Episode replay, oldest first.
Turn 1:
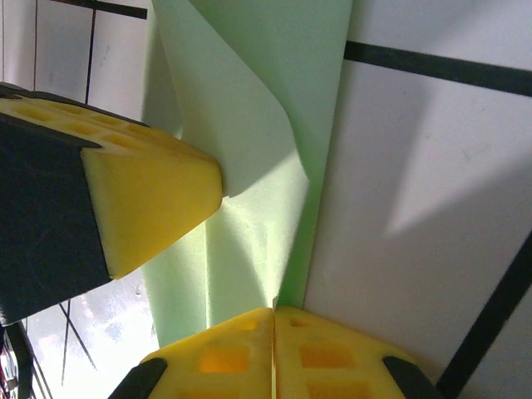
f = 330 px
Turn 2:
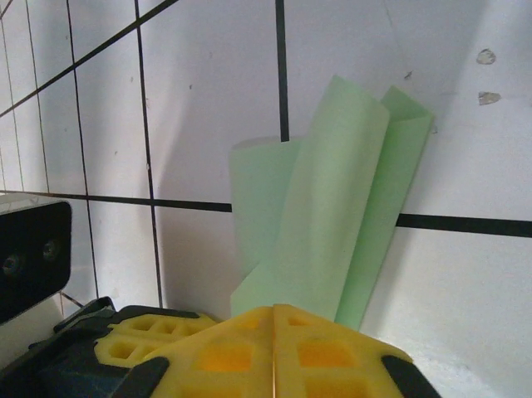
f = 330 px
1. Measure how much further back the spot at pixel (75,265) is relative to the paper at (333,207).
18.9 centimetres
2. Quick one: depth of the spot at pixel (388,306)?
10.2 centimetres
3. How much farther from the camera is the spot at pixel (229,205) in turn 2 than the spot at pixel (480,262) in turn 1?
8.5 centimetres
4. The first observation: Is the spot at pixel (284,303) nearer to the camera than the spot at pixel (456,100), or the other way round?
the spot at pixel (456,100)
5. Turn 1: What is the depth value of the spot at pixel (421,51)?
6.5 centimetres
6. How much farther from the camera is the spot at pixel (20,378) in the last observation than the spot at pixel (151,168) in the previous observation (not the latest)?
3.3 centimetres
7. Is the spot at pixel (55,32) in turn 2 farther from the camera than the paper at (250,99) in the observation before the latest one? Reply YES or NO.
YES
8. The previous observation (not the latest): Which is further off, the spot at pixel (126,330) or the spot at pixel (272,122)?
the spot at pixel (126,330)
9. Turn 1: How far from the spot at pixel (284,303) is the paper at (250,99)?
5.8 centimetres
